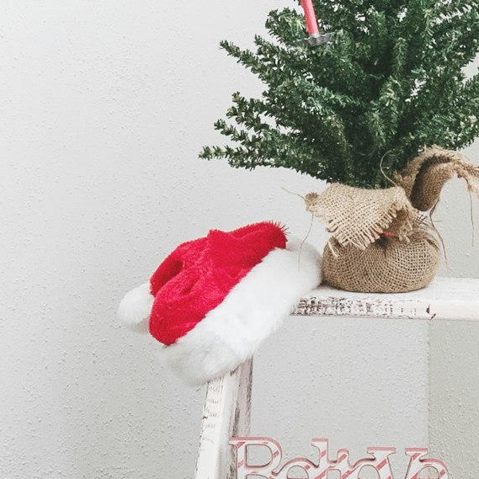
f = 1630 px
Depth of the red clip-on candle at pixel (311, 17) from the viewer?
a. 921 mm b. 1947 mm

b

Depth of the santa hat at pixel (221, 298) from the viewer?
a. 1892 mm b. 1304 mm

a

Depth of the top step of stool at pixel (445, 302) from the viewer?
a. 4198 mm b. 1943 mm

b

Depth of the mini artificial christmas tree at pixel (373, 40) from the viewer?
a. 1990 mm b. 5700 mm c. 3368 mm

a

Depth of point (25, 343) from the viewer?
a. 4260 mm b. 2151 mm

b

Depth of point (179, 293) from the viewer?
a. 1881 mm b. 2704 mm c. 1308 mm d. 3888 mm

a

